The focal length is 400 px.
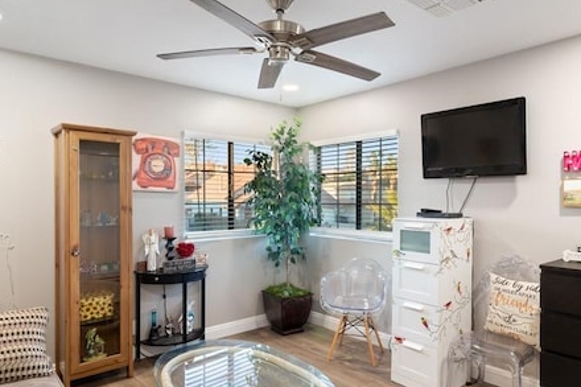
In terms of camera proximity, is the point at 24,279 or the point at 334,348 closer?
the point at 24,279

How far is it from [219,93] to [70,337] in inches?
107

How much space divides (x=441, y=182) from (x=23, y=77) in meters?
3.53

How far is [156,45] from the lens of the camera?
3051 millimetres

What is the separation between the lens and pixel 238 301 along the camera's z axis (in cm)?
440

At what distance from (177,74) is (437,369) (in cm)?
330

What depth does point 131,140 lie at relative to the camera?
11.1 ft

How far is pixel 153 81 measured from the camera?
3.92 m

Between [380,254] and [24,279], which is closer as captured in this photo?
[24,279]

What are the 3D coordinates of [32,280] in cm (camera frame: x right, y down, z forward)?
(-207, 71, 321)

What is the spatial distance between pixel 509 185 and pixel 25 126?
3810mm

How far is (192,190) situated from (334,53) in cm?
196

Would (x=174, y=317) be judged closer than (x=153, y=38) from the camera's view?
No

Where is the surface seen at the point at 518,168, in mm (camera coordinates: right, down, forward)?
(1713, -181, 2990)

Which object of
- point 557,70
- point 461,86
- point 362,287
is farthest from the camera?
point 362,287

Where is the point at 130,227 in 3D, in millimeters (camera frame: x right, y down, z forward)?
(-1325, 294, 3336)

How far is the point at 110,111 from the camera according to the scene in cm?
366

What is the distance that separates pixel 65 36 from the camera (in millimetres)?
2917

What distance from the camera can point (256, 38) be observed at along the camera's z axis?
216 cm

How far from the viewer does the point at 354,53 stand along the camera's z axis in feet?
10.3

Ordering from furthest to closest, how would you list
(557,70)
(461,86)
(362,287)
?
(362,287)
(461,86)
(557,70)

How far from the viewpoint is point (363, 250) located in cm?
418

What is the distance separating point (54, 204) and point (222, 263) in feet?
5.51
